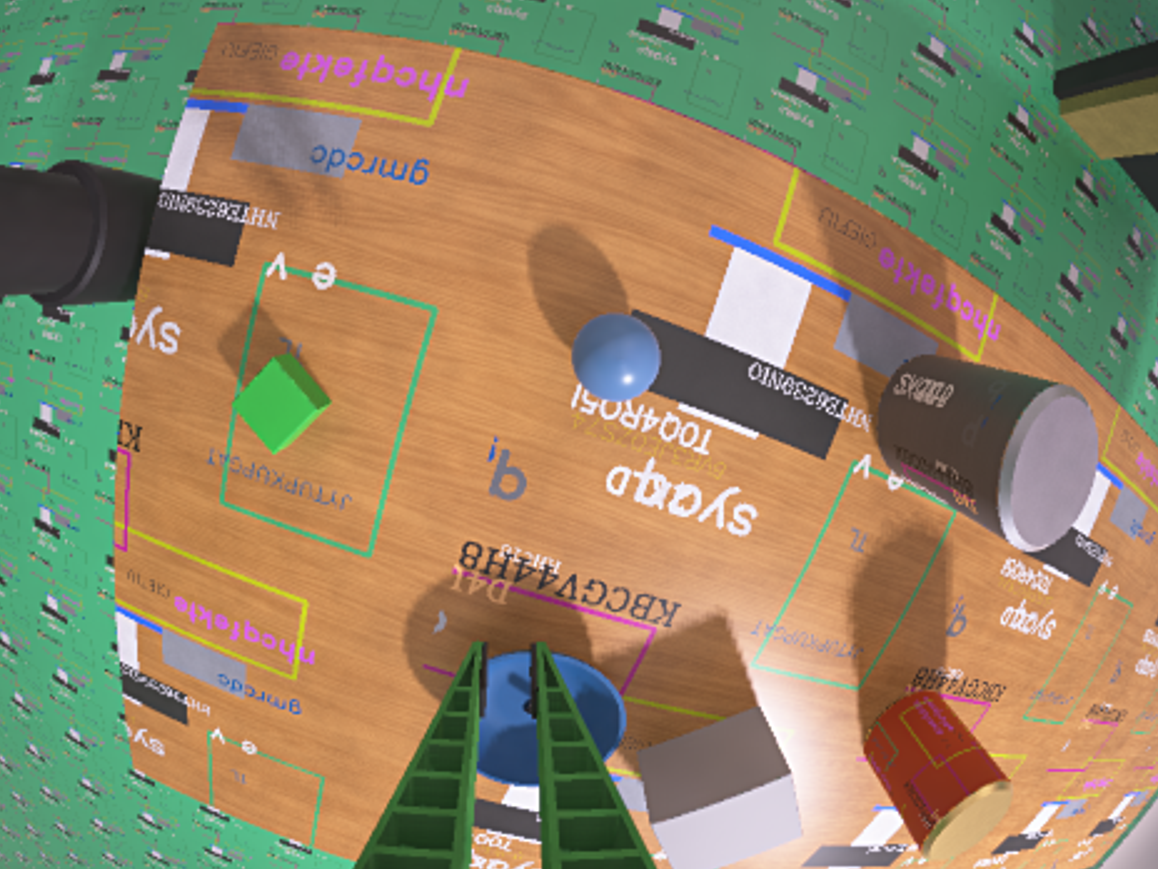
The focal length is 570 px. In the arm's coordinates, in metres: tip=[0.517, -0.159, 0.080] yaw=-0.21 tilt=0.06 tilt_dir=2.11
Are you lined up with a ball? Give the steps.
Ball: pixel (615, 358)
Going straight down, the gripper lands at: (520, 525)
Offset right in the image ~ 0.039 m
Offset up in the image ~ 0.090 m
Image right, in the arm's axes = (cos(yaw), sin(yaw)) = (cos(-0.21), sin(-0.21)) = (0.978, -0.208)
Image up, in the arm's axes = (-sin(yaw), cos(yaw)) = (0.208, 0.978)
Move = offset right * image right + offset up * image up = 0.039 * (0.978, -0.208) + 0.090 * (0.208, 0.978) = (0.057, 0.080) m
Target = tip + move = (0.517, -0.159) + (0.057, 0.080) = (0.574, -0.079) m
Length of the move = sqrt(0.057**2 + 0.080**2) = 0.098 m
Lined up (within 0.02 m)? 0.098 >= 0.02, so no
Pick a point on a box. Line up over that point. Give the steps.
Box: pixel (720, 795)
Going straight down, the gripper lands at: (520, 525)
Offset right in the image ~ 0.118 m
Offset up in the image ~ -0.141 m
Image right, in the arm's axes = (cos(yaw), sin(yaw)) = (cos(-0.21), sin(-0.21)) = (0.978, -0.208)
Image up, in the arm's axes = (-sin(yaw), cos(yaw)) = (0.208, 0.978)
Move = offset right * image right + offset up * image up = 0.118 * (0.978, -0.208) + (-0.141) * (0.208, 0.978) = (0.086, -0.162) m
Target = tip + move = (0.517, -0.159) + (0.086, -0.162) = (0.603, -0.321) m
Length of the move = sqrt(0.086**2 + (-0.162)**2) = 0.183 m
Lined up to begin with (within 0.02 m)? 0.183 >= 0.02, so no
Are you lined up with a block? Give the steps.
Block: pixel (280, 403)
Going straight down, the gripper lands at: (520, 525)
Offset right in the image ~ -0.115 m
Offset up in the image ~ 0.068 m
Image right, in the arm's axes = (cos(yaw), sin(yaw)) = (cos(-0.21), sin(-0.21)) = (0.978, -0.208)
Image up, in the arm's axes = (-sin(yaw), cos(yaw)) = (0.208, 0.978)
Move = offset right * image right + offset up * image up = -0.115 * (0.978, -0.208) + 0.068 * (0.208, 0.978) = (-0.098, 0.090) m
Target = tip + move = (0.517, -0.159) + (-0.098, 0.090) = (0.419, -0.069) m
Length of the move = sqrt((-0.098)**2 + 0.090**2) = 0.133 m
Lined up (within 0.02 m)? 0.133 >= 0.02, so no
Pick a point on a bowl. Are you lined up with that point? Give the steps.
Bowl: pixel (517, 730)
Going straight down, the gripper lands at: (520, 525)
Offset right in the image ~ 0.001 m
Offset up in the image ~ -0.138 m
Image right, in the arm's axes = (cos(yaw), sin(yaw)) = (cos(-0.21), sin(-0.21)) = (0.978, -0.208)
Image up, in the arm's axes = (-sin(yaw), cos(yaw)) = (0.208, 0.978)
Move = offset right * image right + offset up * image up = 0.001 * (0.978, -0.208) + (-0.138) * (0.208, 0.978) = (-0.028, -0.135) m
Target = tip + move = (0.517, -0.159) + (-0.028, -0.135) = (0.489, -0.294) m
Length of the move = sqrt((-0.028)**2 + (-0.135)**2) = 0.138 m
Lined up (within 0.02 m)? 0.138 >= 0.02, so no
